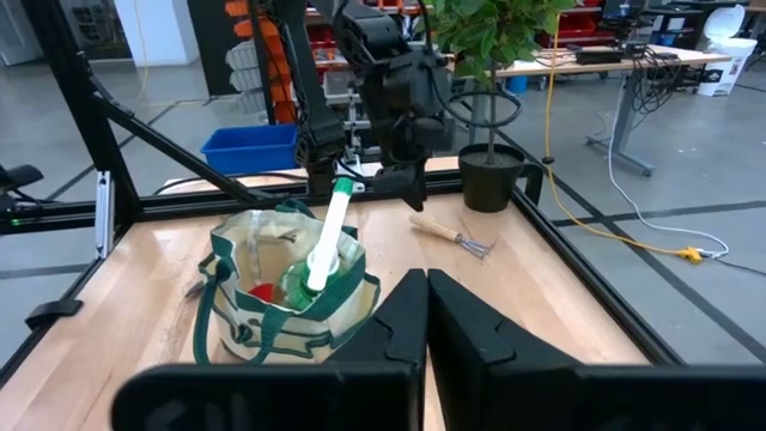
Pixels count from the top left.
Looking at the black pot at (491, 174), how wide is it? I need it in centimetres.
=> 9.7 centimetres
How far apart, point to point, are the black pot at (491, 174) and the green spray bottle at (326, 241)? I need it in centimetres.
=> 42.8 centimetres
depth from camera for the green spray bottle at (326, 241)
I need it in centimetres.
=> 32.2 centimetres
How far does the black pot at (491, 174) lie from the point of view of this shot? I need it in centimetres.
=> 66.9 centimetres
